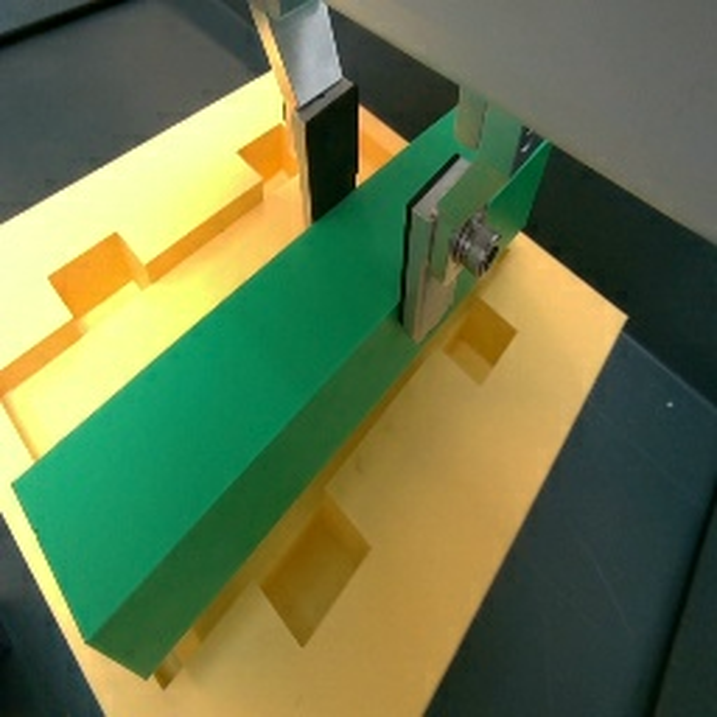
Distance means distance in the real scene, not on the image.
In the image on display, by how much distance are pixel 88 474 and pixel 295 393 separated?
50mm

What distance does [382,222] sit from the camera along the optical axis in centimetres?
14.5

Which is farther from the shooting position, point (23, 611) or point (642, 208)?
point (642, 208)

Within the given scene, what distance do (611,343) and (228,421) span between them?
177mm

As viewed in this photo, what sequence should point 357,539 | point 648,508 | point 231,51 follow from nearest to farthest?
1. point 357,539
2. point 648,508
3. point 231,51

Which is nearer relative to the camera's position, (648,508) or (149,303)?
(149,303)

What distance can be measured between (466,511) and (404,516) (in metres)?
0.023

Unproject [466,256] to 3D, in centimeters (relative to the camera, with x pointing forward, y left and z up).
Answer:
(10.7, -2.8, 1.9)

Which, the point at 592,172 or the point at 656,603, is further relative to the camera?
the point at 592,172

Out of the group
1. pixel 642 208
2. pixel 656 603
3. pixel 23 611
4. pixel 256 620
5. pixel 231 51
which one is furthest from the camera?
pixel 231 51

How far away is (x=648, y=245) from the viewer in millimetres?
250

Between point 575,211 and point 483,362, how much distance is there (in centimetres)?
11.4

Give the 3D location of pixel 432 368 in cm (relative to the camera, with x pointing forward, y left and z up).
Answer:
(18.4, -3.4, -0.3)

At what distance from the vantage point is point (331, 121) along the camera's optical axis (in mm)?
131

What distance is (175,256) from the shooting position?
0.673ft

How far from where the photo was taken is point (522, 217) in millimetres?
199

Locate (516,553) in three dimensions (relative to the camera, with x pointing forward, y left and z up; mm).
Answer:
(207, -79, -70)

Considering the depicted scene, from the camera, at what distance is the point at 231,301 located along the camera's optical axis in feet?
0.415

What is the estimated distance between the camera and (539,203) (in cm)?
28.3

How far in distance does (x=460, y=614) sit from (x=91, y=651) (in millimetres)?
112

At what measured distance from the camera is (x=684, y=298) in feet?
0.811

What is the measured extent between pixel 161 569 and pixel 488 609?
152 millimetres

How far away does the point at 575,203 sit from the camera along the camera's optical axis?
26.8 centimetres
